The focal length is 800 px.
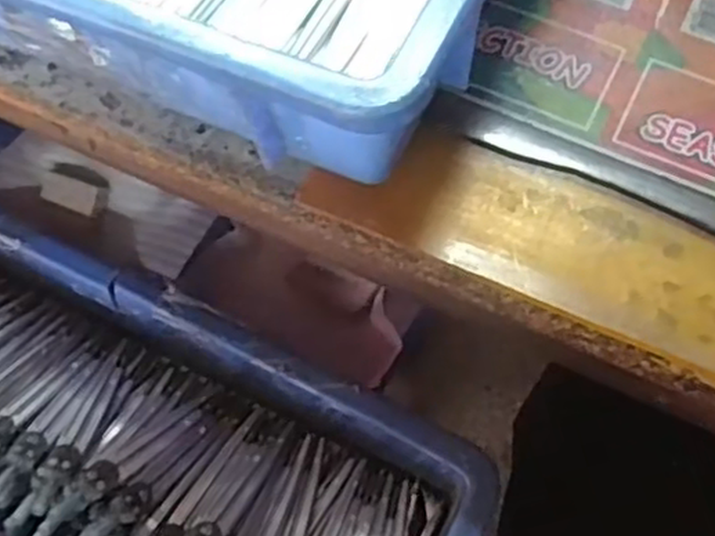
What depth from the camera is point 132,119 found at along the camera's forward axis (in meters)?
0.340

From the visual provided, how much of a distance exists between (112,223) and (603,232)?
2.678 feet

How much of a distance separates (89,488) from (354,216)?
0.579 ft

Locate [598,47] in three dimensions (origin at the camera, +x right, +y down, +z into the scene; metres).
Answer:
(0.104, -0.095, 0.338)

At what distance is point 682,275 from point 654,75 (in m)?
0.091

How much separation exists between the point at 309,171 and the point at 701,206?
0.504 ft

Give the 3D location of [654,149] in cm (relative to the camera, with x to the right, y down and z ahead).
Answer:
(11.9, -4.8, 31.4)

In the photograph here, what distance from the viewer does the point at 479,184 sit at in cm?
31.7

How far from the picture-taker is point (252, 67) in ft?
0.804

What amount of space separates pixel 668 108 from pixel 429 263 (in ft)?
0.395

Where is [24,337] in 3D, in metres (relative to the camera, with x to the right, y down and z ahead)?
(-0.177, 0.036, 0.436)

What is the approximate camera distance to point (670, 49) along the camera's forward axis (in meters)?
0.335

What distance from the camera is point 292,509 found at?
39.1cm

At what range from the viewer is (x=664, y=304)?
0.290 meters

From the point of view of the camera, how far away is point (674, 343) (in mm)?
284

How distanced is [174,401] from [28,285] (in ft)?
0.402

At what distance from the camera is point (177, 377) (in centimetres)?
44.4

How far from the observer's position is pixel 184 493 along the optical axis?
391mm
